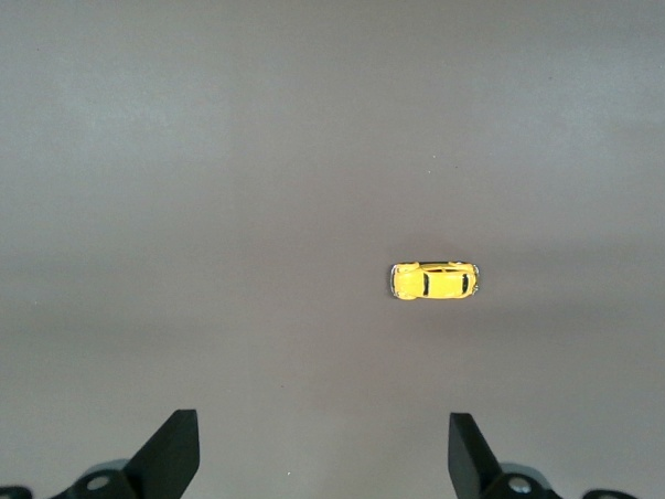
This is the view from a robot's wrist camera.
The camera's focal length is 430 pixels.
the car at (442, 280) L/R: Right.
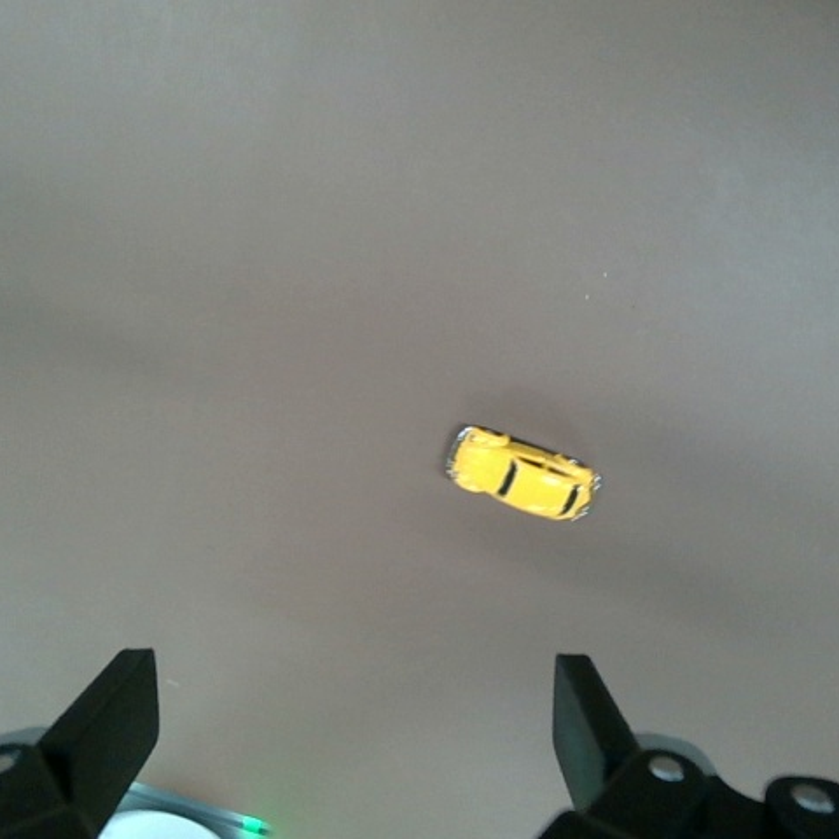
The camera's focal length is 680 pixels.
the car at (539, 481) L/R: Right.
